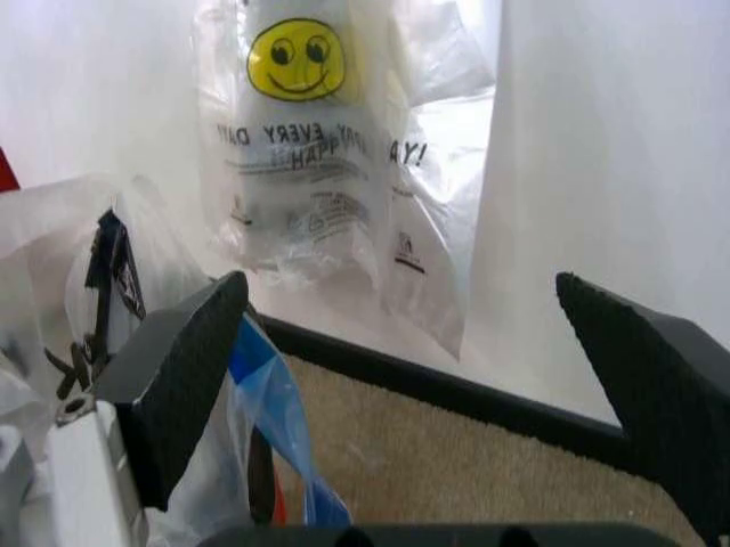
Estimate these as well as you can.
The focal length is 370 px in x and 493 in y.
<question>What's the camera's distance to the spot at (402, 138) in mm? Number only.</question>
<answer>300</answer>
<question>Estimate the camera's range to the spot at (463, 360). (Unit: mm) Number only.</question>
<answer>507</answer>
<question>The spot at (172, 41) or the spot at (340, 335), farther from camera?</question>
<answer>spot at (340, 335)</answer>
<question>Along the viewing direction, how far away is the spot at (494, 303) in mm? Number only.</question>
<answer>450</answer>
